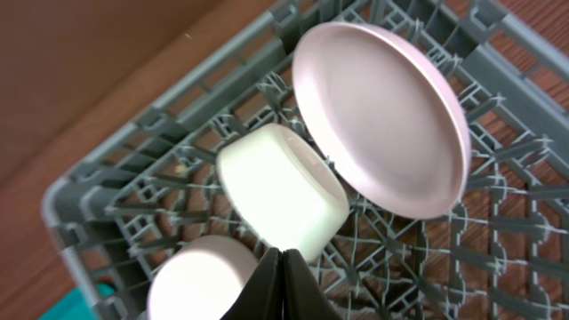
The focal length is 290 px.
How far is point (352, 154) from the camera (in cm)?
29.2
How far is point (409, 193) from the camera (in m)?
0.253
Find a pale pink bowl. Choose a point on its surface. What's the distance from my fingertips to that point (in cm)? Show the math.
Where the fingertips would meet: at (281, 264), depth ≈ 9.5 cm
Pale pink bowl: at (380, 107), depth ≈ 23.9 cm
Ahead = object depth − fingertip depth = 23.9 − 9.5 = 14.4 cm
Right of the fingertips ≈ 8.2 cm
Down from the fingertips ≈ -7.8 cm
Total distance = √(ahead² + right² + down²) = √(14.4² + 8.2² + (-7.8)²) = 18.3 cm
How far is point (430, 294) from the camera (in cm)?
30.5
